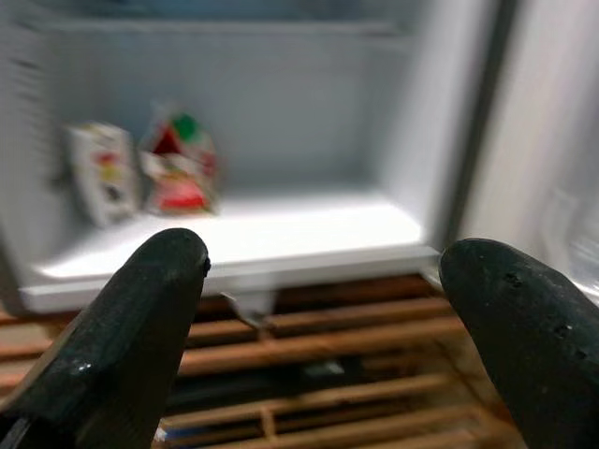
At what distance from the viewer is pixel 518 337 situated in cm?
7.1

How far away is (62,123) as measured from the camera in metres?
0.352

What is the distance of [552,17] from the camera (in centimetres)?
22.1

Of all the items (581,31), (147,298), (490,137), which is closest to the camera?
(147,298)

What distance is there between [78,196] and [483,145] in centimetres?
36.9

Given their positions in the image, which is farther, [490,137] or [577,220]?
[490,137]

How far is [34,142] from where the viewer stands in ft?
1.036

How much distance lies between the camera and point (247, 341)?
323 millimetres

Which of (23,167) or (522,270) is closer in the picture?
(522,270)

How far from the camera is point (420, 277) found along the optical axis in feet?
1.244

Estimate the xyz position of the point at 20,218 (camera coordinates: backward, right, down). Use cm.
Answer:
(-29.0, -21.5, -0.1)

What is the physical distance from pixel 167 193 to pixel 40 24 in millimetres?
174

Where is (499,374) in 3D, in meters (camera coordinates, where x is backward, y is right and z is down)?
(-0.078, 0.042, 0.032)

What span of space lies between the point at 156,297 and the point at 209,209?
34.5 cm

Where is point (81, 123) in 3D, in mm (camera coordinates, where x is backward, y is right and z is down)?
(-379, -219, -96)

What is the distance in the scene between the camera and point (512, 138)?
0.260 meters

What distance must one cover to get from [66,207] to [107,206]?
1.35 inches

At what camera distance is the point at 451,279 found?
0.095m

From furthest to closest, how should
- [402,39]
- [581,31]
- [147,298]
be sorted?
1. [402,39]
2. [581,31]
3. [147,298]

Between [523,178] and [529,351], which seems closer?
[529,351]

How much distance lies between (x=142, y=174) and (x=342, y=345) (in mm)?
263

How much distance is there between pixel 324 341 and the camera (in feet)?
1.032

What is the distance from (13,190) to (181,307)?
0.283m
